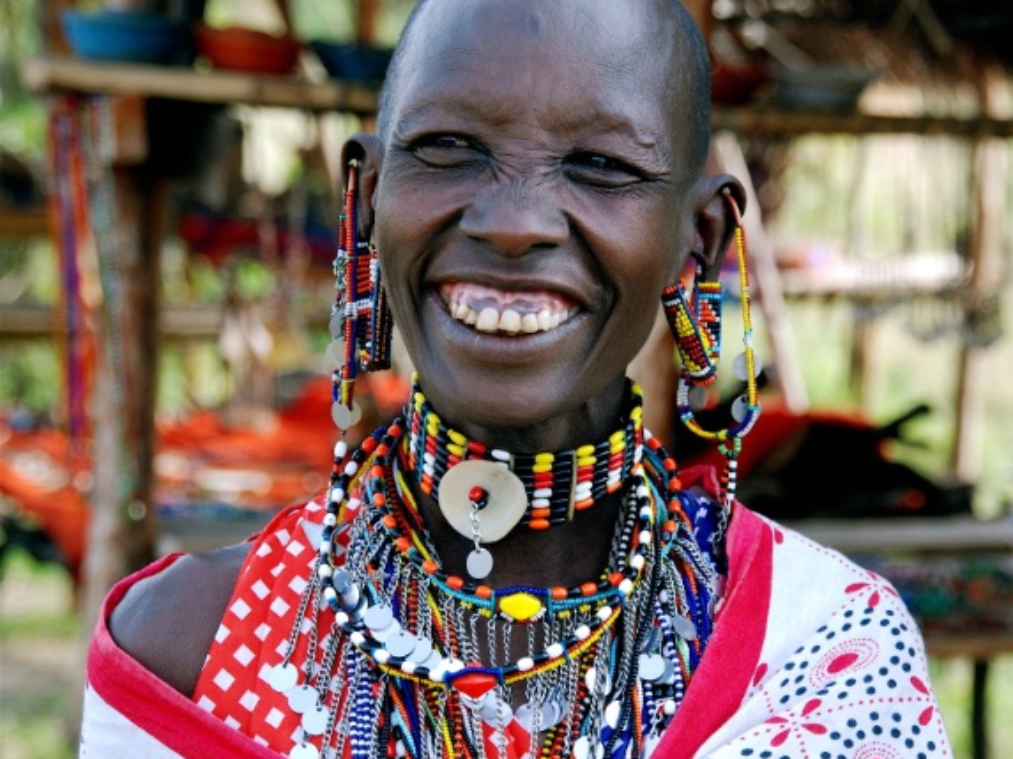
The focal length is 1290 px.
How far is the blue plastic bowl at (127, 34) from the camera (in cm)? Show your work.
Opposite edges: (64, 33), (192, 39)
Physical size ≈ 39.5 cm
Size in the image = sqrt((192 - 64)^2 + (39 - 33)^2) = 128 px
Distance from the camera = focal length * physical size / size in the image = 1290 * 39.5 / 128 = 398.1 cm
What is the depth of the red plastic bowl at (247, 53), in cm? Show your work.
Opposite edges: (196, 42), (298, 56)
Physical size ≈ 33.0 cm
Size in the image = sqrt((298 - 196)^2 + (56 - 42)^2) = 103 px
Distance from the camera = focal length * physical size / size in the image = 1290 * 33.0 / 103 = 413.3 cm
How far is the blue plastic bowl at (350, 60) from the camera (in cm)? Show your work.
Opposite edges: (309, 46), (392, 56)
Physical size ≈ 27.7 cm
Size in the image = sqrt((392 - 309)^2 + (56 - 46)^2) = 84 px
Distance from the camera = focal length * physical size / size in the image = 1290 * 27.7 / 84 = 425.4 cm
